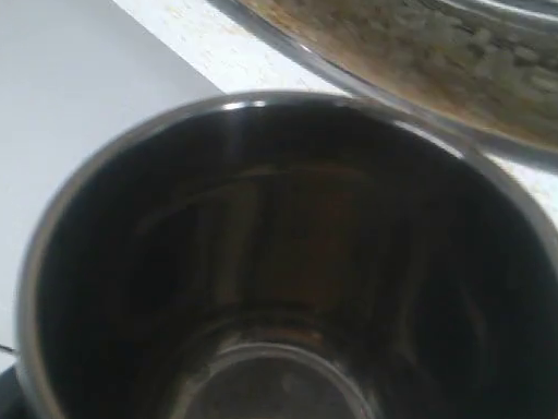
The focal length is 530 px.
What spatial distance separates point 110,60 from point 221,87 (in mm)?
468

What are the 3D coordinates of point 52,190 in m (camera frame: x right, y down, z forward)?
(-0.334, -0.028, 0.791)

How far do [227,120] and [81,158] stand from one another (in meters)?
0.763

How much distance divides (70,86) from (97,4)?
0.420ft

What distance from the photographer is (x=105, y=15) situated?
79.9 cm

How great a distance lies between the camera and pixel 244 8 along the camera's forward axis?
0.888 ft

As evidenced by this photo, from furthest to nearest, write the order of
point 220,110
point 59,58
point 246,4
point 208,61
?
point 59,58 → point 208,61 → point 246,4 → point 220,110

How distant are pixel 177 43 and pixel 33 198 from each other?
1.655ft

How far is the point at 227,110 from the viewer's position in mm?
100

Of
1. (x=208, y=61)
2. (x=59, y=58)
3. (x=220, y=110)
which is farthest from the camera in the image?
(x=59, y=58)

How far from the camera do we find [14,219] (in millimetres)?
770

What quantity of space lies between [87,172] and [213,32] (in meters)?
0.251

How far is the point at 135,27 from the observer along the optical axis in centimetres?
82.2

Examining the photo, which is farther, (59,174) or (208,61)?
(59,174)

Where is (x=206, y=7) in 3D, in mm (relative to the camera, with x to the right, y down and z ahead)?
(-40, -111, 293)

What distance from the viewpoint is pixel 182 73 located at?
867 mm

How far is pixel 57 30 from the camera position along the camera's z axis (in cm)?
76.9

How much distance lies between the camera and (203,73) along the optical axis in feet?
1.330

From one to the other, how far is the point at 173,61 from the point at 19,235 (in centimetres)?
35.3

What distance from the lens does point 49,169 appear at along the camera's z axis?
785 millimetres

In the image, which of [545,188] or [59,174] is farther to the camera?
[59,174]

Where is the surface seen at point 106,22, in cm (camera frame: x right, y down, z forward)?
(-25.8, -28.0, 80.1)
